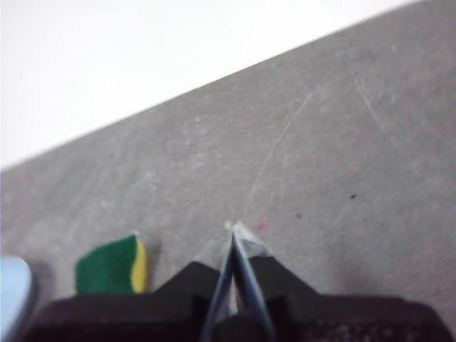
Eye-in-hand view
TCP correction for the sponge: Left 10.9cm; down 11.5cm
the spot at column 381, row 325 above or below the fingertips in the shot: Below
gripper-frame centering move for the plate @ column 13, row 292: Left 25.4cm; down 19.4cm
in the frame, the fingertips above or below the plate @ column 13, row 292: Above
